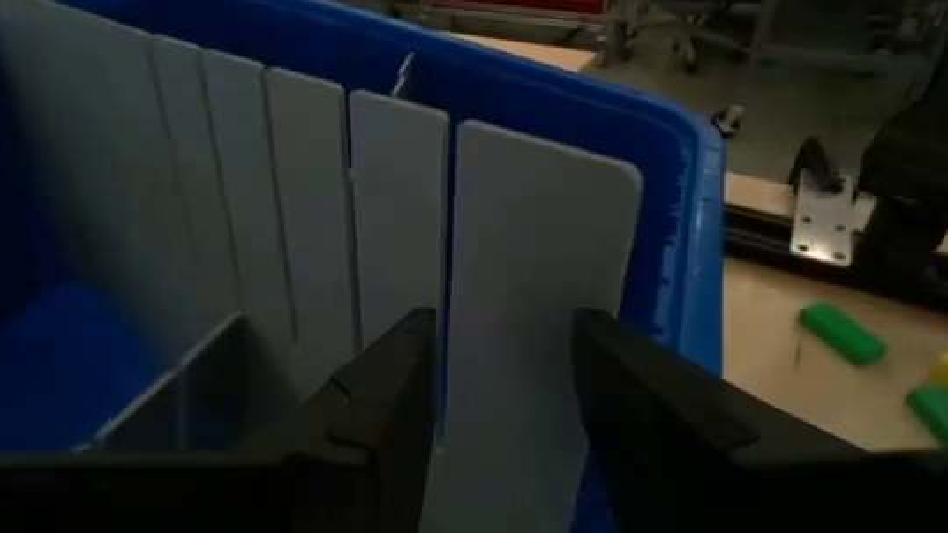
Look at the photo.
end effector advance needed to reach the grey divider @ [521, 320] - 0.011 meters
